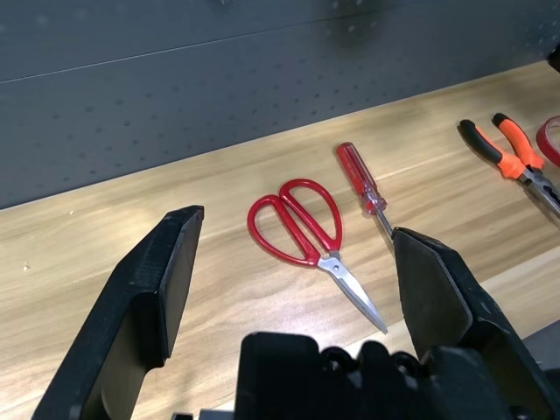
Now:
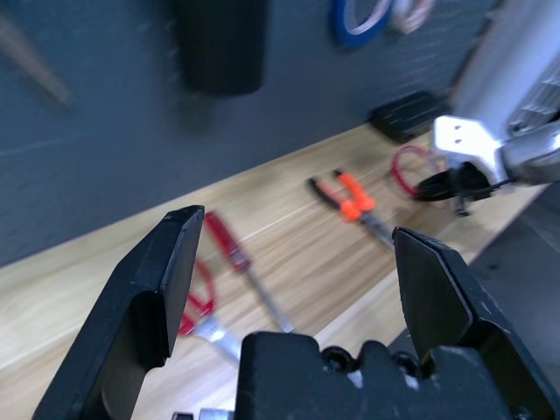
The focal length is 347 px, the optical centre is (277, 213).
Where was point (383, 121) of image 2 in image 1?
out of view
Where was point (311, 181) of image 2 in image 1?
[464, 124]
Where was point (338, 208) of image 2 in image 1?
[495, 160]
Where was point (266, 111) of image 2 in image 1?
[429, 31]
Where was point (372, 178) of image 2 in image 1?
[543, 129]
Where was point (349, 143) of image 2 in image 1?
[520, 82]
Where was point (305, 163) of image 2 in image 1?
[461, 101]
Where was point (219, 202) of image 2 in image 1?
[351, 135]
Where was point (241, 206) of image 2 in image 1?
[378, 142]
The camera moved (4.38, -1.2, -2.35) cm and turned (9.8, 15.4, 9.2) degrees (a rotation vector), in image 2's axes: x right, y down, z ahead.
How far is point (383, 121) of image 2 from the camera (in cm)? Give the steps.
In image 1: out of view, so can't triangulate
Depth: about 59.2 cm
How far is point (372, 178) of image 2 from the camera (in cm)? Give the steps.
In image 1: (543, 129)
Lens distortion: too large to triangulate
Depth: about 51.0 cm
